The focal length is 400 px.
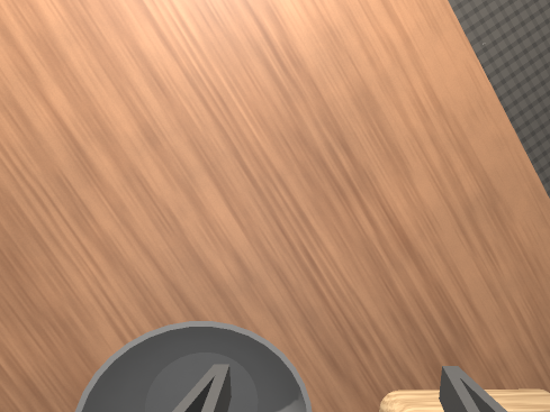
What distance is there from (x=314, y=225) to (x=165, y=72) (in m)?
0.129

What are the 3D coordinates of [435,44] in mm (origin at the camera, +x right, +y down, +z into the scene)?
(107, -107, 263)

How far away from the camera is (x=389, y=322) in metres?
0.264

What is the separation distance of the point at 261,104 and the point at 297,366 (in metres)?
0.169

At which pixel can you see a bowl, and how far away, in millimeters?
(165, 376), 248 millimeters

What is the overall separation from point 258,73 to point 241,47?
18mm

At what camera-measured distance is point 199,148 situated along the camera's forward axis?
0.251 meters

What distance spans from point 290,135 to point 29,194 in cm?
15.6

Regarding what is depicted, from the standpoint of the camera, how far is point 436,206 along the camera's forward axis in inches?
10.43

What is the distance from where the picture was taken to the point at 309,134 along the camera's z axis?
25.7cm

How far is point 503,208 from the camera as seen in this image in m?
0.269

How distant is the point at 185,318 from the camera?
0.252 metres

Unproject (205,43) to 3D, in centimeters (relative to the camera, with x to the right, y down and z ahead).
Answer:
(-4.1, -9.8, 25.0)

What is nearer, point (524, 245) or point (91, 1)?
point (91, 1)

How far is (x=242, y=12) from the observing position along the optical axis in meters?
0.252

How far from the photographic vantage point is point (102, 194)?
24.7 cm
